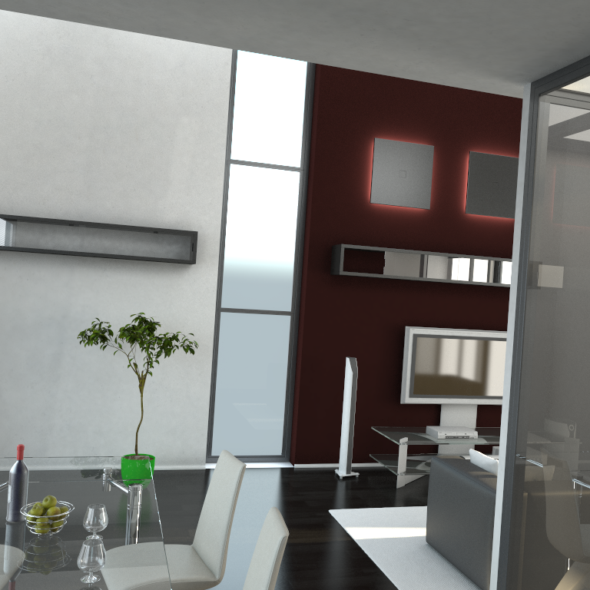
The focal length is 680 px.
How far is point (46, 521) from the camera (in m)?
2.75
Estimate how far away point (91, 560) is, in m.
2.38
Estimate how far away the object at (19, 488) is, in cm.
294.9
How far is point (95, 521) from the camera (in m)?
2.76
